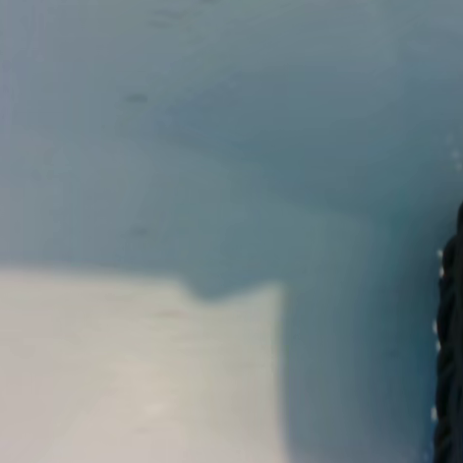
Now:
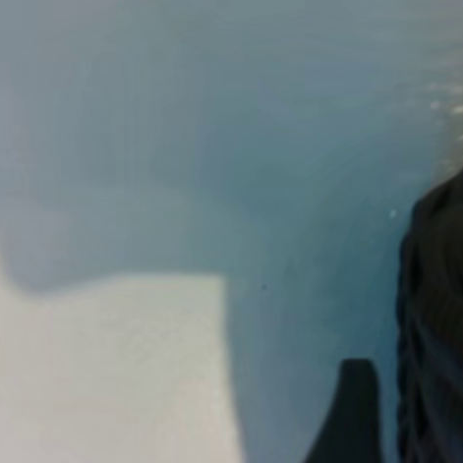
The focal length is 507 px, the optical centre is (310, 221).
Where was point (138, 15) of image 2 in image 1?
out of view
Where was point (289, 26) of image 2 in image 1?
out of view
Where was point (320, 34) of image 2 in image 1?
out of view
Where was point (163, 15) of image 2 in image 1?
out of view
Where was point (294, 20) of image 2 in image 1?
out of view
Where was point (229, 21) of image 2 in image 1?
out of view
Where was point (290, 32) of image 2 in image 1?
out of view
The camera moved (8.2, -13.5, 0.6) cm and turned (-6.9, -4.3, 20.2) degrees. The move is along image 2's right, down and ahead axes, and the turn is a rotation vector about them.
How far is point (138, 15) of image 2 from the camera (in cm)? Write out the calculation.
In image 1: out of view, so can't triangulate
Estimated depth ≈ 16.8 cm
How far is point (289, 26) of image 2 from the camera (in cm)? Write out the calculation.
In image 1: out of view, so can't triangulate
Estimated depth ≈ 17.5 cm
